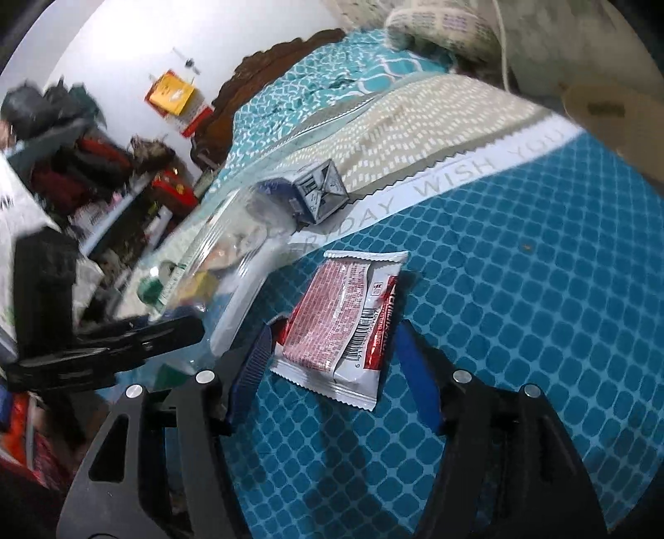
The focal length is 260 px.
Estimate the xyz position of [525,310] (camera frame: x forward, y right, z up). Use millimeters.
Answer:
(92, 90, -21)

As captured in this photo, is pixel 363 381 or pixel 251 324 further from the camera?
pixel 251 324

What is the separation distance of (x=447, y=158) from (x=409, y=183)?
0.138 ft

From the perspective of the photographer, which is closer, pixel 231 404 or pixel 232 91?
pixel 231 404

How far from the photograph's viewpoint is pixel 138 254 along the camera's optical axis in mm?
1302

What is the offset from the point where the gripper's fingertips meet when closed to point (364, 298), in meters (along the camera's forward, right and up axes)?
(0.020, 0.019, 0.017)

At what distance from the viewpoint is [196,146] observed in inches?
74.64

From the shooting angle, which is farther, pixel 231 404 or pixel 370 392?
pixel 370 392

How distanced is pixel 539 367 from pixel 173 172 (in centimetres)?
252.7

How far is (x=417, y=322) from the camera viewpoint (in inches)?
4.93

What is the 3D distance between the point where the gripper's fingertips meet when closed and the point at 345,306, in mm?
27

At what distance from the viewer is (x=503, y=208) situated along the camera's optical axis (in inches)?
5.08

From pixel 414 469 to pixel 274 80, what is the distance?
240.9 cm

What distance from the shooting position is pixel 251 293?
196mm

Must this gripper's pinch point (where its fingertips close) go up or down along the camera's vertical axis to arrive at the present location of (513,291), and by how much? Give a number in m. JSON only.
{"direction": "up", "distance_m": 0.024}

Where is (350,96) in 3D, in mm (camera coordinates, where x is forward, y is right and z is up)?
(534, 48, 421)

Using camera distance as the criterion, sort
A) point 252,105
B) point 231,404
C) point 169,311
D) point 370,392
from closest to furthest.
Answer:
1. point 231,404
2. point 370,392
3. point 169,311
4. point 252,105

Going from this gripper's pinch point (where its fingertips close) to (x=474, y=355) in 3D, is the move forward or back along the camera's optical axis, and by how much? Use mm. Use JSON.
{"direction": "back", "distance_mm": 32}

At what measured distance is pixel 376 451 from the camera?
94mm

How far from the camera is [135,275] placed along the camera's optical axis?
79.7cm

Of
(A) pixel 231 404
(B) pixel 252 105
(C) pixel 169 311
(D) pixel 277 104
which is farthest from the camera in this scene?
(B) pixel 252 105

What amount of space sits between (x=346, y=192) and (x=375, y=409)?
18.7cm

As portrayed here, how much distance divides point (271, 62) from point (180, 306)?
2.356 metres

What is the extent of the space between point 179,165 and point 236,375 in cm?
255.2

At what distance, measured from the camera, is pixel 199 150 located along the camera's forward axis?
6.336ft

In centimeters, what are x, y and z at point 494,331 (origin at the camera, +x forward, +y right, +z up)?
(9.7, 7.5, -3.0)

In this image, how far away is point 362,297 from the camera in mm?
150
